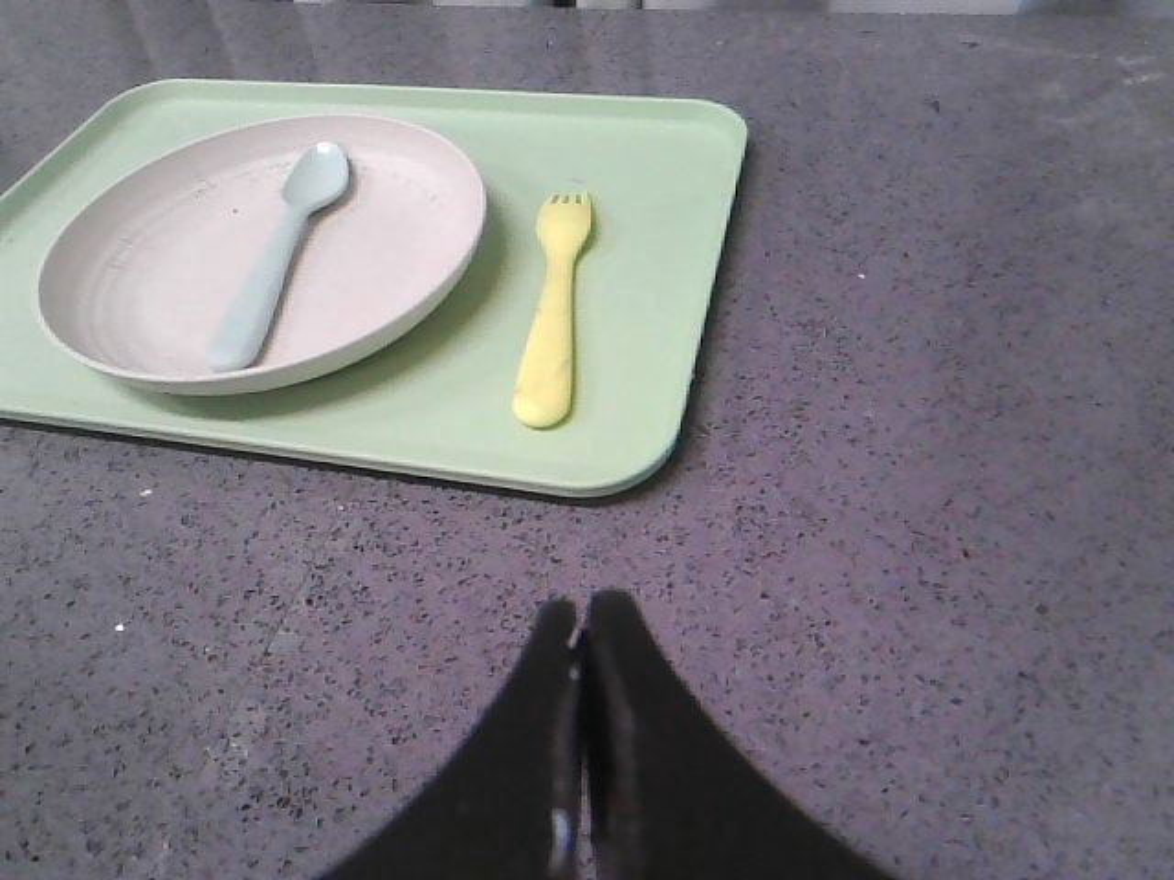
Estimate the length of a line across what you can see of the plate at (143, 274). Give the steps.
Physical span: about 19.3 cm
Edges: (37, 310), (485, 203)
Span in pixels = sqrt((485 - 37)^2 + (310 - 203)^2) = 461 px
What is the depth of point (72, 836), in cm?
25.8
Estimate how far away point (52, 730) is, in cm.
28.1
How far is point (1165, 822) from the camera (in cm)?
23.6
